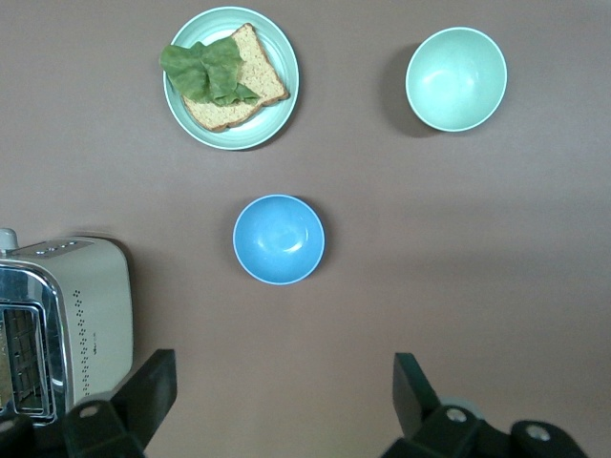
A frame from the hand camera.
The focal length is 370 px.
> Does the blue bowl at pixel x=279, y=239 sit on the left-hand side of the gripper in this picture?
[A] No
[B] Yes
[B] Yes
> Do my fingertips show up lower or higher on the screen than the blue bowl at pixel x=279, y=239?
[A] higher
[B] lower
[B] lower
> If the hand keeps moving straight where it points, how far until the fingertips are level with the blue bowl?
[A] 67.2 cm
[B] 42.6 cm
[B] 42.6 cm
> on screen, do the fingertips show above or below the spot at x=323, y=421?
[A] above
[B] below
[A] above
